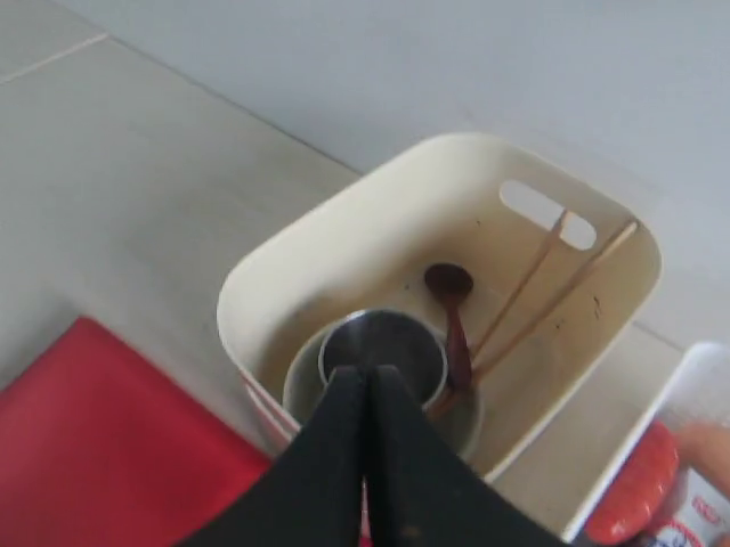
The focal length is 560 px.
**How far from the camera would you say the steel cup @ (383, 348) is? Use a full sentence.**
The distance from the camera to the steel cup @ (383, 348) comes out to 405 millimeters.

**Estimate depth: the dark wooden spoon @ (456, 320). Use a full sentence.**
In this image, the depth of the dark wooden spoon @ (456, 320) is roughly 455 millimeters.

**Which is farther from the spot the photo was taken from, the surface at (258, 161) or the chopsticks @ (553, 307)? Use a full sentence.**
Given the surface at (258, 161) and the chopsticks @ (553, 307), the farther one from the lens is the surface at (258, 161).

**How much distance separates the camera from the white bowl @ (299, 385)? Use a full sentence.**
The camera is separated from the white bowl @ (299, 385) by 365 millimeters.

**Nearer to camera: the surface at (281, 193), or the surface at (211, 75)? Use a full sentence.**
Measured from the camera, the closer of the surface at (281, 193) and the surface at (211, 75) is the surface at (281, 193).

**Can you tell me whether the surface at (219, 317) or the surface at (634, 361) is closer to the camera? Use a full sentence.**
Out of the surface at (219, 317) and the surface at (634, 361), closest to the camera is the surface at (219, 317).

